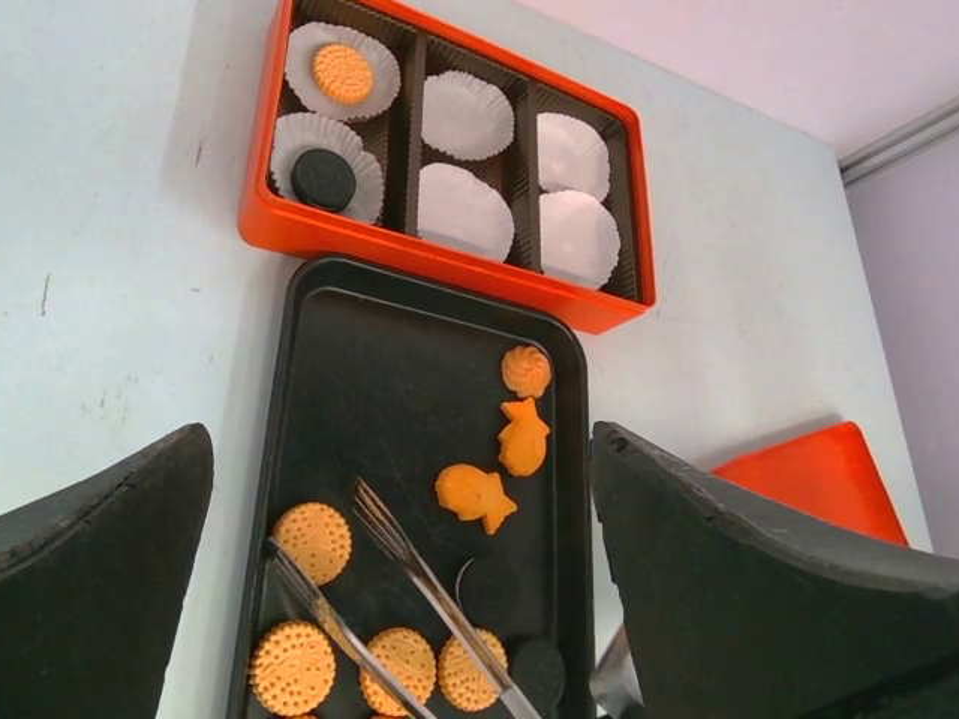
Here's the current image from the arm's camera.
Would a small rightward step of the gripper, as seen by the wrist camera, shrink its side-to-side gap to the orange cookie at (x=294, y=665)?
no
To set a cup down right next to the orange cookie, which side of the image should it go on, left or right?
left
